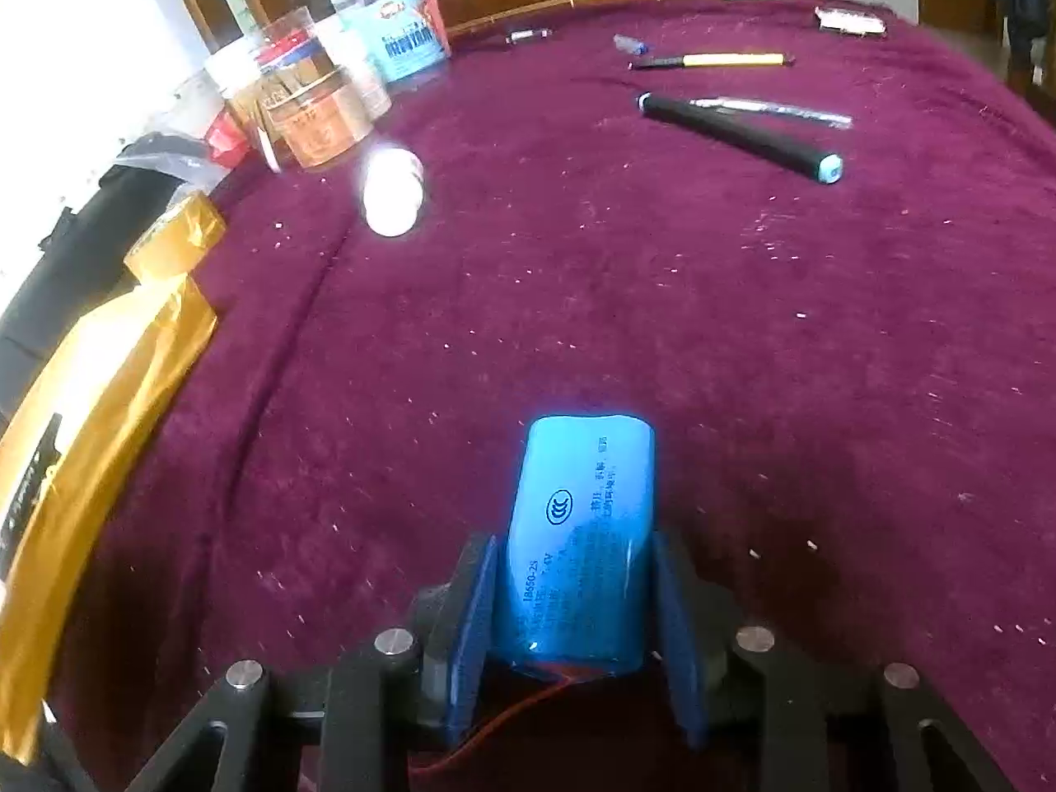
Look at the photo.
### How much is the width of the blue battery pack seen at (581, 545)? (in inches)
~1.3 in

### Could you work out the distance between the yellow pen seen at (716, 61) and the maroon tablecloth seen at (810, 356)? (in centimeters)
~32.4 cm

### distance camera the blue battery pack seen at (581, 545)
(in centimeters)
~11.3 cm

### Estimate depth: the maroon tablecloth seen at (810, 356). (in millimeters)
~151 mm

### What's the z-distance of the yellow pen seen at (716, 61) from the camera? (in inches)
~12.8 in

